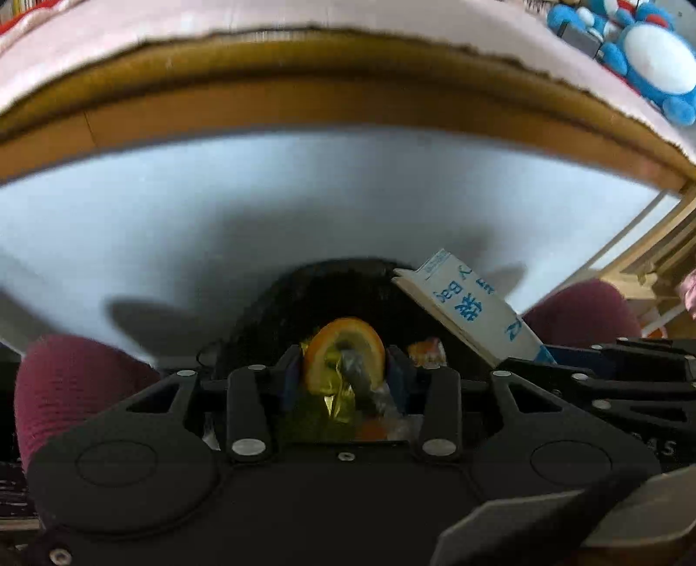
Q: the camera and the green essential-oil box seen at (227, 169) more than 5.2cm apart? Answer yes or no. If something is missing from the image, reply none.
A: none
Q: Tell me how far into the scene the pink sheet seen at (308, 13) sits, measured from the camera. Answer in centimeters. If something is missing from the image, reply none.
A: 12.0
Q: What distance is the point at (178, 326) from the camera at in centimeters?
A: 43.2
